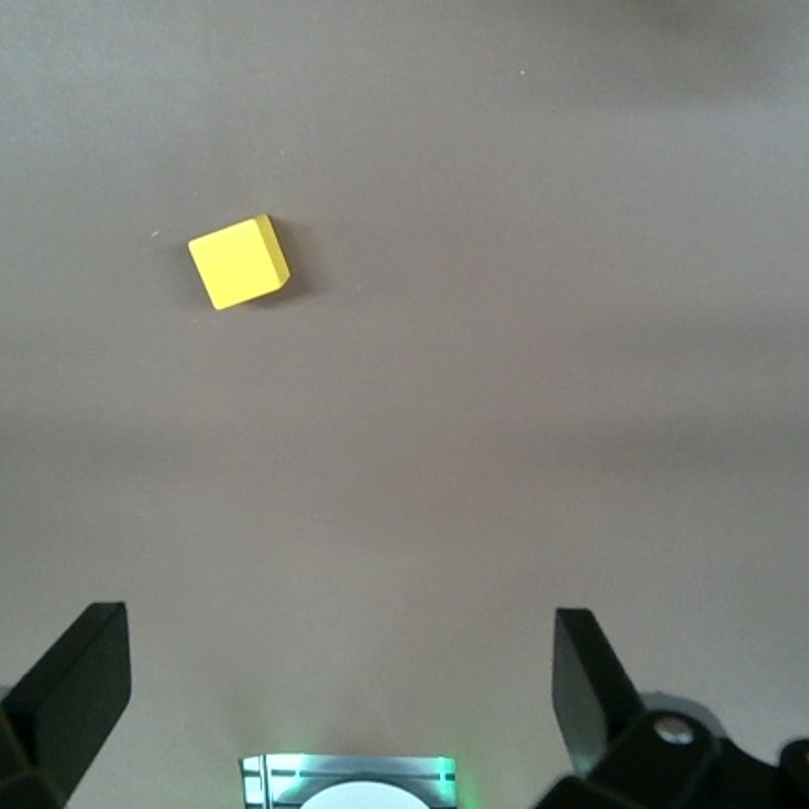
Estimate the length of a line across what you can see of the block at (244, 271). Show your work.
Real size: about 4.9 cm
Edges: (228, 228), (254, 298)
Size in pixels = sqrt((254 - 228)^2 + (298 - 228)^2) = 75 px
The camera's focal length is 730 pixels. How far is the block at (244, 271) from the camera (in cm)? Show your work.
Distance from the camera = focal length * real size / size in pixels = 730 * 4.9 / 75 = 47.7 cm
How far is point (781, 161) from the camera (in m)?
0.502
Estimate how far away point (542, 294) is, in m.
0.533
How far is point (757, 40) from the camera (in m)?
0.481
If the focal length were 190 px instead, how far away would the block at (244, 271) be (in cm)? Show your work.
Distance from the camera = focal length * real size / size in pixels = 190 * 4.9 / 75 = 12.4 cm
